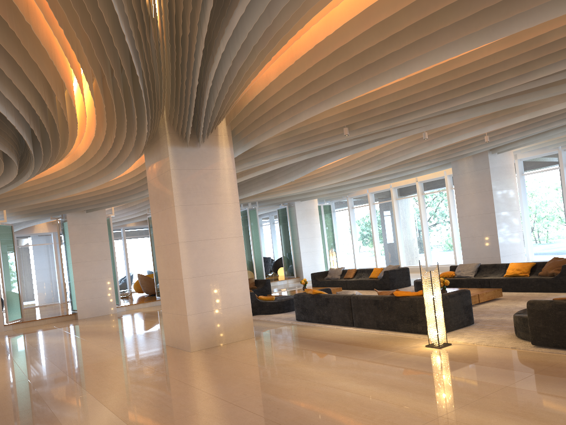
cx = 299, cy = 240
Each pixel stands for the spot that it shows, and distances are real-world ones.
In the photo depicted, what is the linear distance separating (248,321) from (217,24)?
5.62m

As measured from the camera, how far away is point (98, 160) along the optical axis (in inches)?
396

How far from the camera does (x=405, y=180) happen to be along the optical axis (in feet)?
63.7

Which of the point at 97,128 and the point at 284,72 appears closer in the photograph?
the point at 284,72

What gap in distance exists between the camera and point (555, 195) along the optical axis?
48.8 ft

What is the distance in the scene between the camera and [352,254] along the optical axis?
2274 centimetres

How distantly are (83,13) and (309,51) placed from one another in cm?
276

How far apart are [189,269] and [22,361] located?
13.1ft

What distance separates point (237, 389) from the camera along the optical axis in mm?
5718

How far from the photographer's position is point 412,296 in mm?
7666

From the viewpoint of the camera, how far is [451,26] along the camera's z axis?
5285 mm

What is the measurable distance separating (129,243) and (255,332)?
1725 cm

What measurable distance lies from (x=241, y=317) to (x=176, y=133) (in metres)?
3.45

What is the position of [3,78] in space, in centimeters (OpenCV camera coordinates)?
(-325, -177, 537)

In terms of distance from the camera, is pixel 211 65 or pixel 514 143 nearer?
pixel 211 65

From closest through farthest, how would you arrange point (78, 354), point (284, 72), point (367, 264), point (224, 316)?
point (284, 72), point (224, 316), point (78, 354), point (367, 264)

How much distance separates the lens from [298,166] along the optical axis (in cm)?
1323

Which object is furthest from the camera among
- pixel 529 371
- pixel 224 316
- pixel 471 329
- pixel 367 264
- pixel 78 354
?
pixel 367 264

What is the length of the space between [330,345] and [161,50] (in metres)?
4.96

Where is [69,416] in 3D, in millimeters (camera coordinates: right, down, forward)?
(-2560, 1947, 5441)

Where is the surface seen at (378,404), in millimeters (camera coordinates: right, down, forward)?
(752, 1555, 4671)

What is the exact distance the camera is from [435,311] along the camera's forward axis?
7.30 meters

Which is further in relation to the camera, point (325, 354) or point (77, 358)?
point (77, 358)
